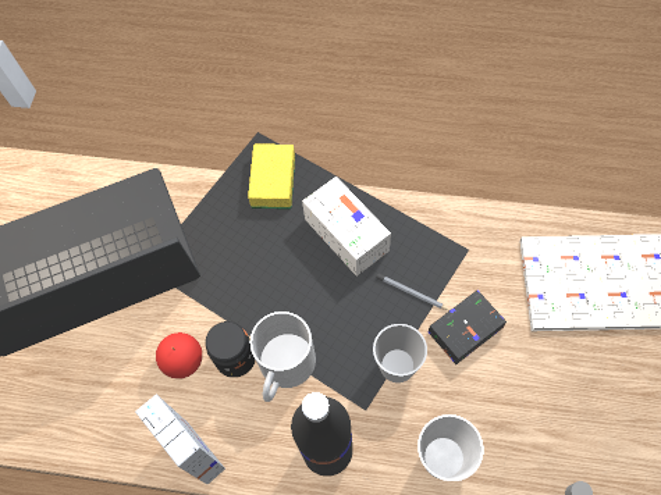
So how far away from us is the box at (347, 225) in this picture?
(1) 29 inches (2) 46 inches
2
How far does the camera sit from the cylinder at (579, 492)?
(1) 81 inches (2) 39 inches
2
What's the range from the camera to the bottle at (323, 434)?
(1) 102 inches (2) 20 inches (3) 34 inches (4) 59 inches
3
Less than 100 inches between the lens and the spot at (82, 239)?
(1) No (2) Yes
2
Figure out whether the spot at (326, 232) or the spot at (500, 107) is nearer the camera.
(1) the spot at (326, 232) (2) the spot at (500, 107)
1
How far away from the viewer does the jar at (230, 349) sit?
(1) 10 inches (2) 5 inches (3) 41 inches (4) 20 inches
3
